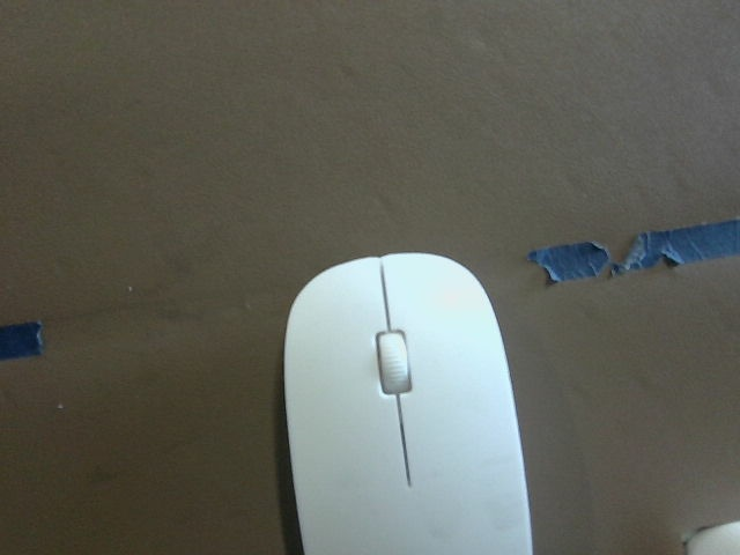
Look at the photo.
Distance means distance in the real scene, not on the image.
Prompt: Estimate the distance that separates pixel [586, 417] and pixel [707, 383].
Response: about 3.5 centimeters

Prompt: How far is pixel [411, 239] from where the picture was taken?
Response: about 15.3 centimeters

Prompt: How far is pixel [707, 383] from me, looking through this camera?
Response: about 15.2 centimeters

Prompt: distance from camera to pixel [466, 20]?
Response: about 15.1 centimeters

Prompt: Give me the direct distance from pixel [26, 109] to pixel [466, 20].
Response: about 12.9 centimeters

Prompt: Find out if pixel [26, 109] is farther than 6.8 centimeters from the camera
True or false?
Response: true

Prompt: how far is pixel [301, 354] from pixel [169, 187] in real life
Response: about 6.4 centimeters

